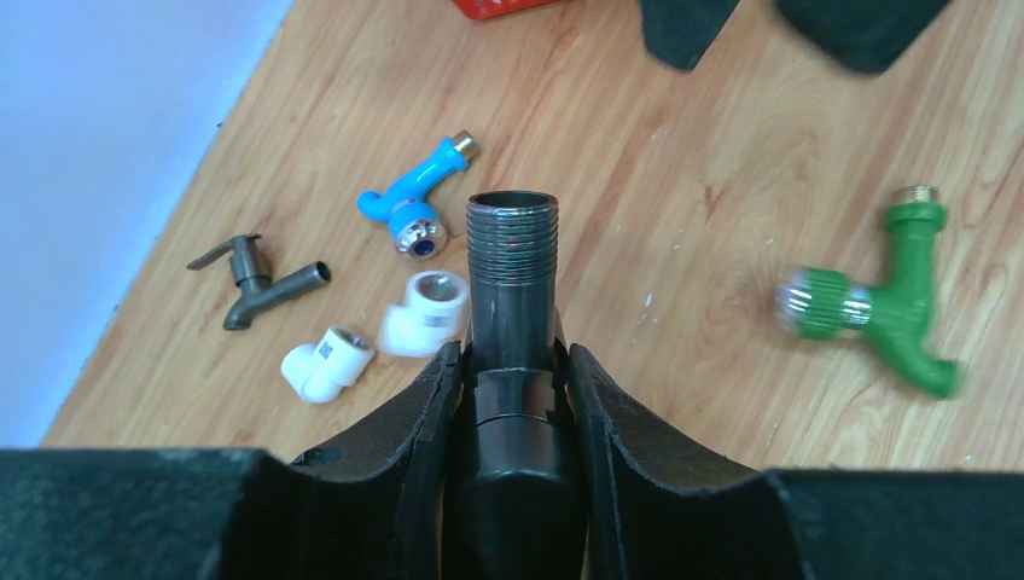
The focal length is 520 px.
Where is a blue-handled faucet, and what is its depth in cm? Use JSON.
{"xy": [400, 208], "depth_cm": 38.0}
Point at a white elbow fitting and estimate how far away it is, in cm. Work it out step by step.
Pixel: (420, 323)
Edge pixels: (411, 356), (437, 271)
Size in pixels = sqrt((437 - 411)^2 + (356 - 271)^2) = 89 px
Actual size: about 6.3 cm
Distance = focal length * actual size / size in pixels = 520 * 6.3 / 89 = 36.8 cm
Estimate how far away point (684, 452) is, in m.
0.077
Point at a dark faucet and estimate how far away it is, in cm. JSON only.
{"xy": [265, 293], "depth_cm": 43.1}
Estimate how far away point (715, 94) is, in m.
0.347
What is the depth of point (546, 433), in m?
0.087
